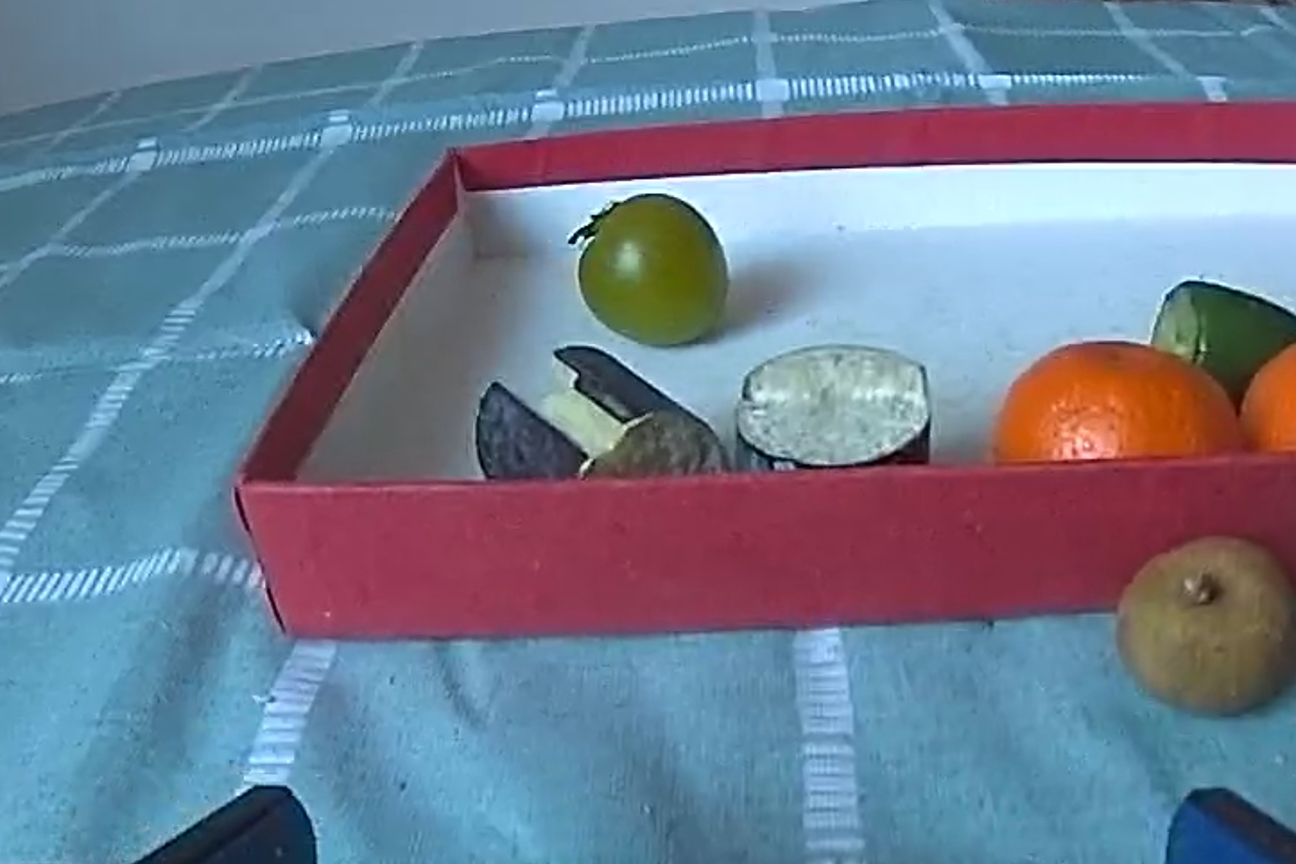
Would a left-to-right scan of this photo reach the brown fruit @ [1205, 613] before the green tomato @ [656, 282]?
1. no 2. yes
=> 1.
An instruction says 'move ___ from the green tomato @ [656, 282] to reach the brown fruit @ [1205, 613]' in the camera's view. Which word would make it wrong, left or right?
1. right 2. left
=> 2.
If an ultrasonic sensor beside the lens pinged both, which echo would return last: the green tomato @ [656, 282] or the brown fruit @ [1205, 613]?
1. the green tomato 2. the brown fruit
=> 1.
If the red tray @ [965, 242] were slid sideways to the farther side edge of the photo, which edge would it reach, left or right?
1. left 2. right
=> 1.
Moving your eyes upward from the bottom of the picture, which do you hit first: the green tomato @ [656, 282] or the brown fruit @ [1205, 613]?
1. the brown fruit 2. the green tomato
=> 1.
If two balls were rolled at equal speed straight from the camera, one to the green tomato @ [656, 282] and one to the brown fruit @ [1205, 613], which object would be hit first, the brown fruit @ [1205, 613] or the green tomato @ [656, 282]?
1. the brown fruit 2. the green tomato
=> 1.
